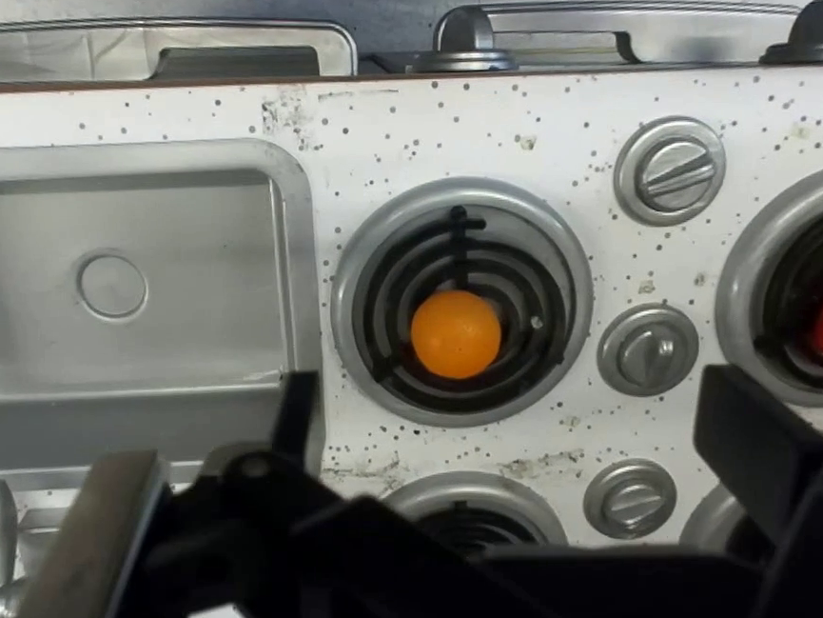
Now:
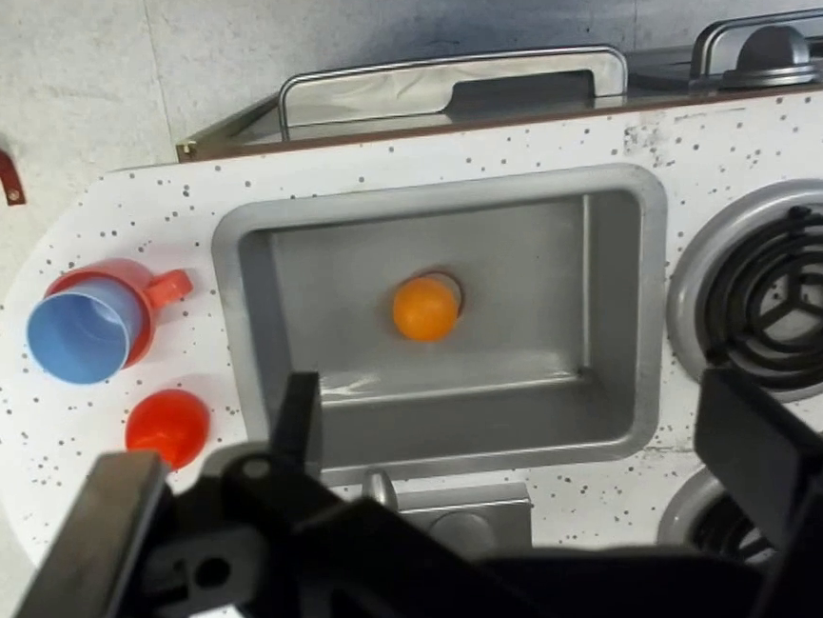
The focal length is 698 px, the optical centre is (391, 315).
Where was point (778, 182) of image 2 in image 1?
[443, 178]
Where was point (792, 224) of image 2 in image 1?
[451, 226]
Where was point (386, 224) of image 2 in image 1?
[52, 199]
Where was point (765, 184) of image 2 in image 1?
[428, 179]
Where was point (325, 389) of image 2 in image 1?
[0, 385]
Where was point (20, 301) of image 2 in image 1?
out of view
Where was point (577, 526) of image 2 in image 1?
hidden
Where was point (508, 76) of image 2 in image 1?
[217, 45]
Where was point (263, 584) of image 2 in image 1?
on the gripper
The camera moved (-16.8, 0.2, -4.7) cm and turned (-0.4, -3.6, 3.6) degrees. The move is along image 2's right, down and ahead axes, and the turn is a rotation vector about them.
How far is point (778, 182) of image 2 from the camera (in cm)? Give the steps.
Same point in image 1: (443, 178)
Lens distortion: small
Corrected for the turn = (443, 178) rotated by (0.4, 3.6, -3.6) degrees = (478, 168)
Shift in x = 478 − 778 = -300 px
Pixels from centre = 478 − 391 = 87 px
Depth = (focal length × move right − pixels from centre × move ahead) / shift = (698 × (-16.8) − 87 × (-4.7)) / (-300) = (-11726.4 − (-408.9)) / (-300) = -11317.5 / (-300) = 37.7 cm
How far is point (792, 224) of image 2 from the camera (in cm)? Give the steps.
Same point in image 1: (451, 226)
Lens distortion: small
Corrected for the turn = (451, 226) rotated by (0.4, 3.6, -3.6) degrees = (490, 215)
Shift in x = 490 − 792 = -302 px
Pixels from centre = 490 − 391 = 99 px
Depth = (focal length × move right − pixels from centre × move ahead) / shift = (698 × (-16.8) − 99 × (-4.7)) / (-302) = (-11726.4 − (-465.3)) / (-302) = -11261.1 / (-302) = 37.3 cm
